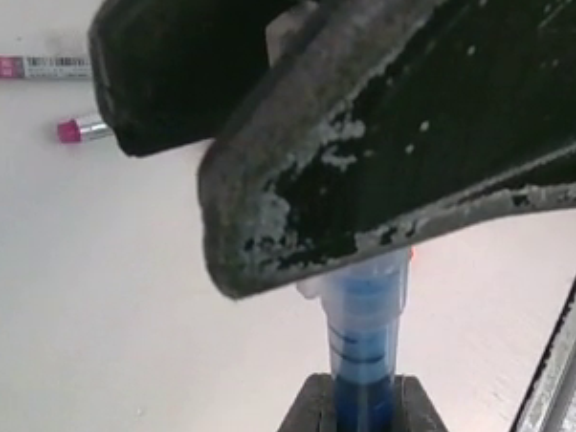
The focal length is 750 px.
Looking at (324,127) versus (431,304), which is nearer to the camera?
(324,127)

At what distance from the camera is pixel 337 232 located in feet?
0.198

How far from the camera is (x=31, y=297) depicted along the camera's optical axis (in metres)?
0.310

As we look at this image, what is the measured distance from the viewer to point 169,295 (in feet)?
1.062

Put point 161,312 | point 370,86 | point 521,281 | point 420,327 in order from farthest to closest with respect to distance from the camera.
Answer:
point 521,281 → point 420,327 → point 161,312 → point 370,86

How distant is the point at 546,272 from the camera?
0.380 metres

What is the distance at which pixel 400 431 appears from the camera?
0.352 feet

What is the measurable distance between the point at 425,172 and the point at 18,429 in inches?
10.29

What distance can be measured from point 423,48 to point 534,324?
13.27 inches

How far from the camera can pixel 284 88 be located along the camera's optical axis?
5.5 cm

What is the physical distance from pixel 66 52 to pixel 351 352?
30.1 centimetres

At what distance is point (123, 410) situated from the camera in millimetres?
295

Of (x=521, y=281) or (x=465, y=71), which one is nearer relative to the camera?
(x=465, y=71)

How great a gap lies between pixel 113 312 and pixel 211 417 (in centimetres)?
6.0

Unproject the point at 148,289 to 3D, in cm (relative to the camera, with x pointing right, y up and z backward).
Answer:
(-5.8, -3.2, -32.3)

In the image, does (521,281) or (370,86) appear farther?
(521,281)

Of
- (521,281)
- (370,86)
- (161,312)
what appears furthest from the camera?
(521,281)

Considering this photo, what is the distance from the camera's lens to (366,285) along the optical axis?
0.330 ft

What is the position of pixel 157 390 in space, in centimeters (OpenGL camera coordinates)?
(-5.2, -7.1, -30.2)

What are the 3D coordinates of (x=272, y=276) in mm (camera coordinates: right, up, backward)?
(-1, -5, -60)

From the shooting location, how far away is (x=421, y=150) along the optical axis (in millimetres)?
60

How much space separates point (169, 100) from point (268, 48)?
1.0 cm
